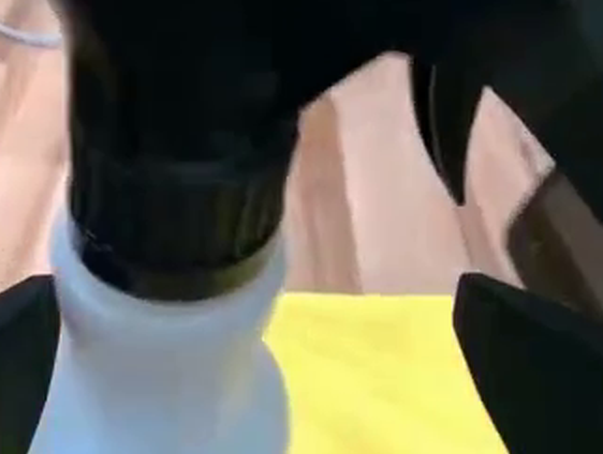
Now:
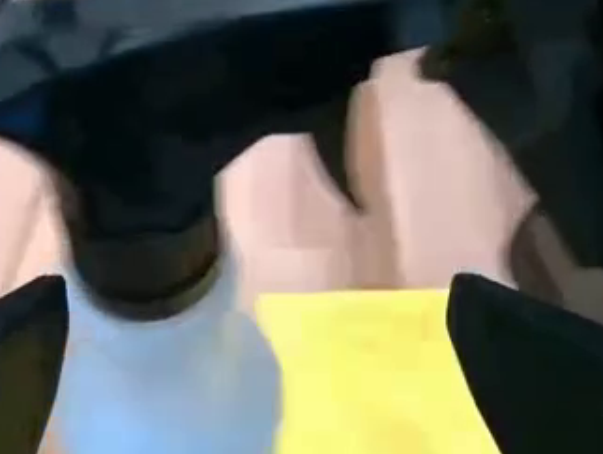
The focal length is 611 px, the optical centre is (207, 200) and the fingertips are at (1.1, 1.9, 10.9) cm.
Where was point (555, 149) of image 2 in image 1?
[598, 101]
